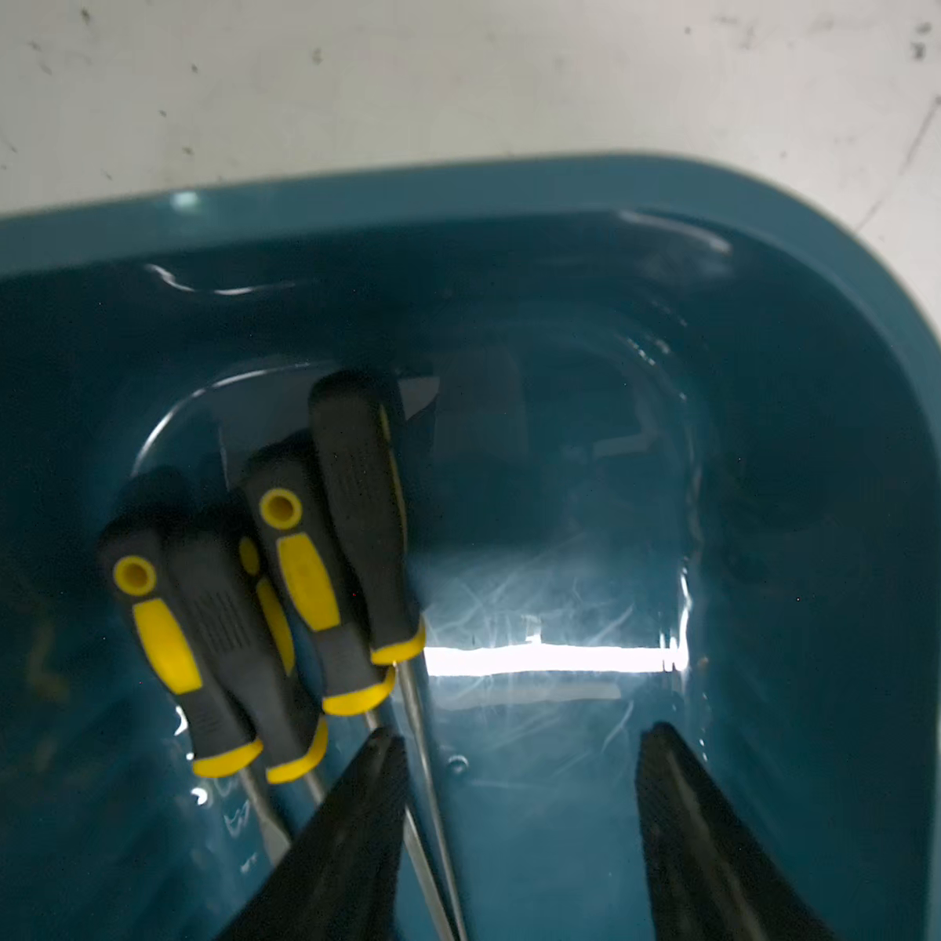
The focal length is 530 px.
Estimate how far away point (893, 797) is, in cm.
8.4
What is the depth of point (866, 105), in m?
0.120
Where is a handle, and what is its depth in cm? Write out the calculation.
Pixel: (279, 485)
Edge pixels: (268, 448), (366, 712)
Apparent span = sqrt((366 - 268)^2 + (712 - 448)^2) = 282 px
Real span: about 6.2 cm
Depth = focal length * real span / apparent span = 530 * 6.2 / 282 = 11.7 cm
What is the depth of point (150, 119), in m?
0.111
